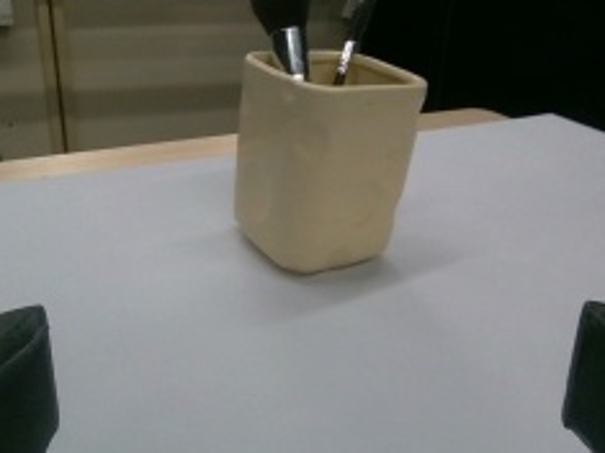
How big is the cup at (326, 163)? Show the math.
Physical size ~ 13.5 cm
Edges: (317, 271), (337, 53)
Size in the image = sqrt((337 - 317)**2 + (271 - 53)**2) = 219 px
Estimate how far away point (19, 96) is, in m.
1.36
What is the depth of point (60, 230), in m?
0.35
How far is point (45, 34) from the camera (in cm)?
132.5
